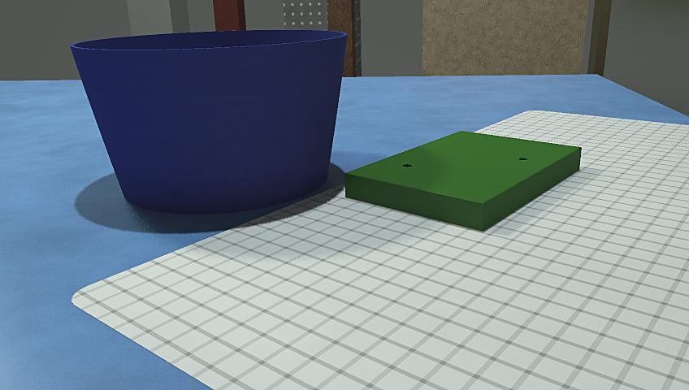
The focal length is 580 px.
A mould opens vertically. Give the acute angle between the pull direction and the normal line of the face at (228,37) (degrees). roughly 82 degrees
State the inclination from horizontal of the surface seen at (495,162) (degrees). roughly 0 degrees
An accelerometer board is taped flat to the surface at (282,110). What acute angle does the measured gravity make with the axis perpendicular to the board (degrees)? roughly 80 degrees
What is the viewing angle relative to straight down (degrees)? roughly 71 degrees
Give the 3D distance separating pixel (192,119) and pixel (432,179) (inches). roughly 5 in
